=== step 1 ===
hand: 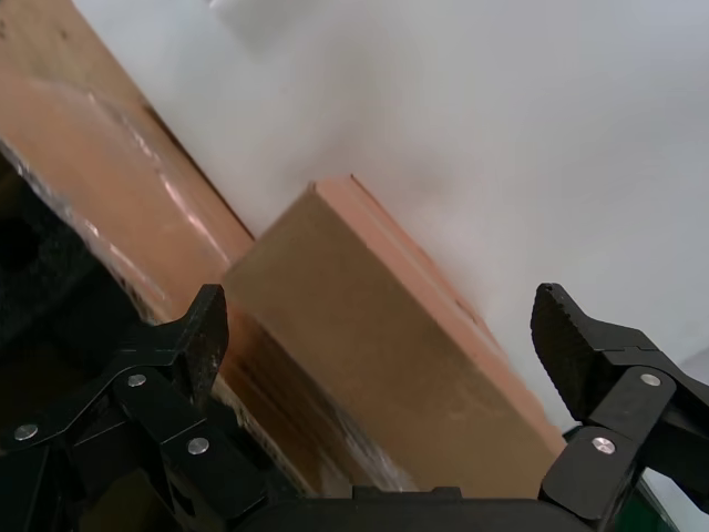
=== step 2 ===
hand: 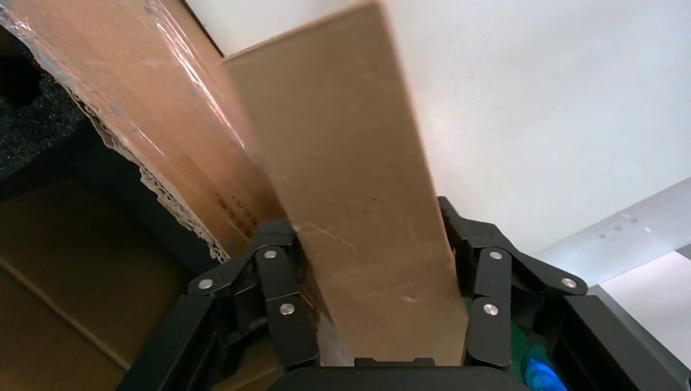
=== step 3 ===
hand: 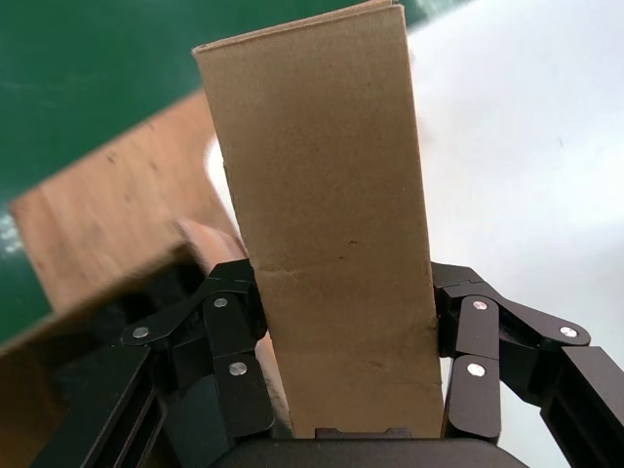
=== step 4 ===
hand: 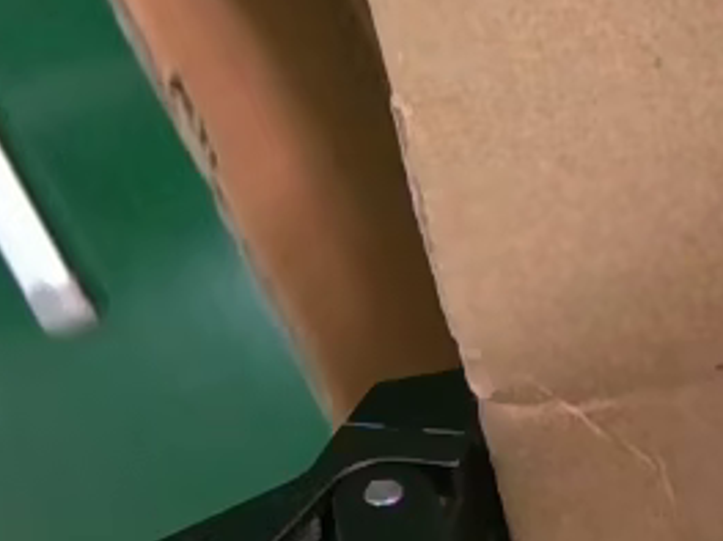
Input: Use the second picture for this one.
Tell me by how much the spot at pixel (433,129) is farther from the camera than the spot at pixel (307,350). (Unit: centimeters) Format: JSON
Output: {"estimate_cm": 23.3}
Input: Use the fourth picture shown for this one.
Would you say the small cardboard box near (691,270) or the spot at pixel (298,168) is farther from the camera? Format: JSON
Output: {"estimate": "spot at pixel (298,168)"}
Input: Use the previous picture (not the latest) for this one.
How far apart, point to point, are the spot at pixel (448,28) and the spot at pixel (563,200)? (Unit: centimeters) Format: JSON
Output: {"estimate_cm": 25.3}
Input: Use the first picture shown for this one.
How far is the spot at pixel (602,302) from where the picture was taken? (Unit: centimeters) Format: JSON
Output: {"estimate_cm": 40.3}
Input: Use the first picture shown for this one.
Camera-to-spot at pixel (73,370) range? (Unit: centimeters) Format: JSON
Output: {"estimate_cm": 47.5}
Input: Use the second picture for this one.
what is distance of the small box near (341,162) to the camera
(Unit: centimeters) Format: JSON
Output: {"estimate_cm": 11.9}
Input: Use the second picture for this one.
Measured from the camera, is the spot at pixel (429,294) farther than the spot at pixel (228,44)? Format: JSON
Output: {"estimate": false}
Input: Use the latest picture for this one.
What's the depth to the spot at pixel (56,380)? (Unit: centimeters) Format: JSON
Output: {"estimate_cm": 139.0}
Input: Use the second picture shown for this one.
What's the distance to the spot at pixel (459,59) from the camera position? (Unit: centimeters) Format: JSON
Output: {"estimate_cm": 28.9}
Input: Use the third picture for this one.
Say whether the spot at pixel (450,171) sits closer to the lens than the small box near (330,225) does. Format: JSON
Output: {"estimate": false}
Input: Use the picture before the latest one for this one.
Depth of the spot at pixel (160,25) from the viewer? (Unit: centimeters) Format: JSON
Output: {"estimate_cm": 55.3}
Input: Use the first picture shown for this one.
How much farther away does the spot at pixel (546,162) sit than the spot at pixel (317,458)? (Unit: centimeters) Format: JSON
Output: {"estimate_cm": 11.3}
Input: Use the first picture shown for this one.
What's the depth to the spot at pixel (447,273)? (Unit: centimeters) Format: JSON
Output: {"estimate_cm": 38.1}
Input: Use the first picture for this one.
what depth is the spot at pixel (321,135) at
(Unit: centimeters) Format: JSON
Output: {"estimate_cm": 33.5}
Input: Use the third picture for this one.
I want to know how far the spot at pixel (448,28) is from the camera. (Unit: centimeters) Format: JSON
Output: {"estimate_cm": 52.9}
